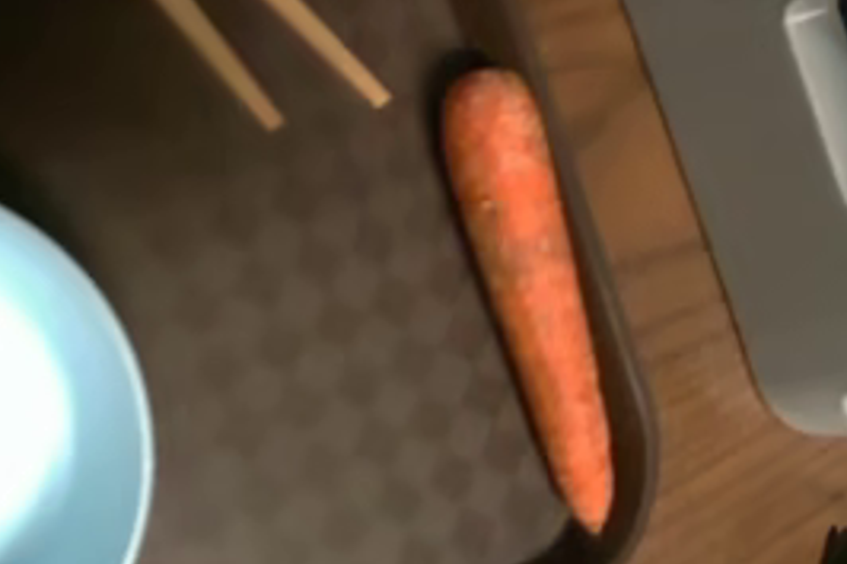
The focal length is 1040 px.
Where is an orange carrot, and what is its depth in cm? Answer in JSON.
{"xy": [495, 148], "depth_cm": 27.8}
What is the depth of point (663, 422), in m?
0.321
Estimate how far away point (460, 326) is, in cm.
29.6
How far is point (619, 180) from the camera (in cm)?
32.5
